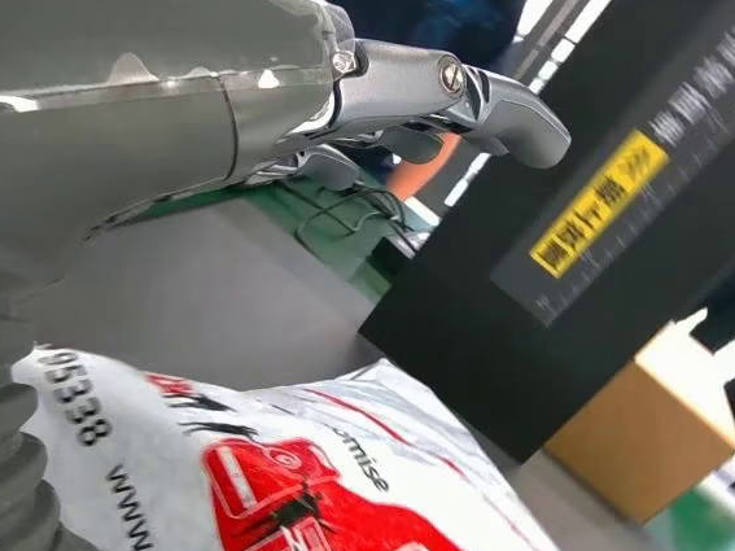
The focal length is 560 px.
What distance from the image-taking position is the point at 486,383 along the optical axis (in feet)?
1.23

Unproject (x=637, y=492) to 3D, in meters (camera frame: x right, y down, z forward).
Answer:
(0.214, 0.172, 0.417)

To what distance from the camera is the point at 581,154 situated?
0.32m

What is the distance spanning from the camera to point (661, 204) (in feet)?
1.00

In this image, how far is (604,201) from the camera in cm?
31.6

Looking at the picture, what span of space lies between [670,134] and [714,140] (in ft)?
0.07

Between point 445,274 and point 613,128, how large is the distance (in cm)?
13.5

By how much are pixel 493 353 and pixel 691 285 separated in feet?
0.42

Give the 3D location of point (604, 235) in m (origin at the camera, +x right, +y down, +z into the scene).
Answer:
(0.141, -0.024, 0.321)

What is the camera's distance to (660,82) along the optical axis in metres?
0.29

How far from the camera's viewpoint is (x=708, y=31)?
0.28 metres

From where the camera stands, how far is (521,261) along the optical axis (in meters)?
0.34

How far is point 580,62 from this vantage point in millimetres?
304

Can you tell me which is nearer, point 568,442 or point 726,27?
point 726,27

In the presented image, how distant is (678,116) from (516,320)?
0.498ft
